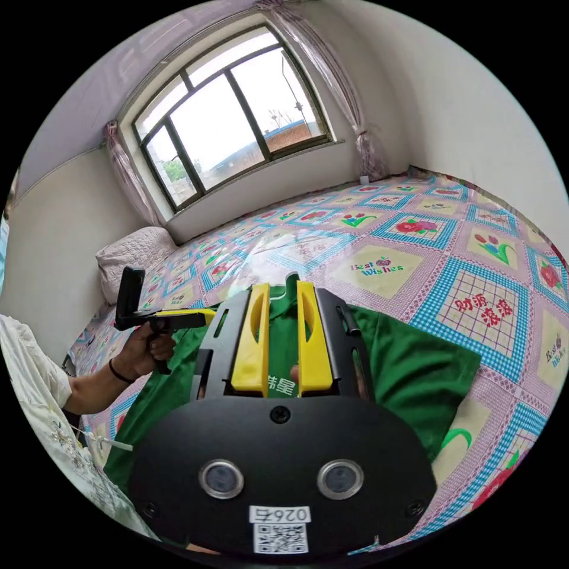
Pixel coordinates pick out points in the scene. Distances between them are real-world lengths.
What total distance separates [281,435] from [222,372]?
36 millimetres

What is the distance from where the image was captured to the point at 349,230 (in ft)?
2.10

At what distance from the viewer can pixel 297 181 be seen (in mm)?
1483

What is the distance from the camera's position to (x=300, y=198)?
1458 millimetres

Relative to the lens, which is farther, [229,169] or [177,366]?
[229,169]

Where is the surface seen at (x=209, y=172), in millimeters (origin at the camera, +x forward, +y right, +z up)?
(1730, -996, 1519)

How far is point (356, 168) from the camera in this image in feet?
4.17

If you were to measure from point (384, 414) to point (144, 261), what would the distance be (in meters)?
2.46

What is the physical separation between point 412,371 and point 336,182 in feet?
5.68

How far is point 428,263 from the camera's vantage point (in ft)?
1.14

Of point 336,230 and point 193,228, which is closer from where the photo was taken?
point 336,230

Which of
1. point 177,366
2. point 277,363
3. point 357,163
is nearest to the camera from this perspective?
point 277,363

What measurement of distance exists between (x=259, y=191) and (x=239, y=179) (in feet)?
0.89

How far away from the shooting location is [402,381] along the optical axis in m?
0.20

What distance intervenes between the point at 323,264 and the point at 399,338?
1.097 feet

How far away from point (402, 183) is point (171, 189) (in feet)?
9.60

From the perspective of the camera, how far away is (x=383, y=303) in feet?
1.08

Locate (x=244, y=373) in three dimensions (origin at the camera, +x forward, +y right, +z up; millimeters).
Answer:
(64, -17, -36)

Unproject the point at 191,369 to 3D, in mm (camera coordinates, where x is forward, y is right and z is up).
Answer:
(370, -251, -213)

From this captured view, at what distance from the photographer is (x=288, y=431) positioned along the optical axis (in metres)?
0.04

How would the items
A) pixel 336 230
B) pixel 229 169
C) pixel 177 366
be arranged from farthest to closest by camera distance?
1. pixel 229 169
2. pixel 336 230
3. pixel 177 366

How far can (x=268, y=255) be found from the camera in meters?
0.72

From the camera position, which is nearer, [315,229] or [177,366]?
[177,366]
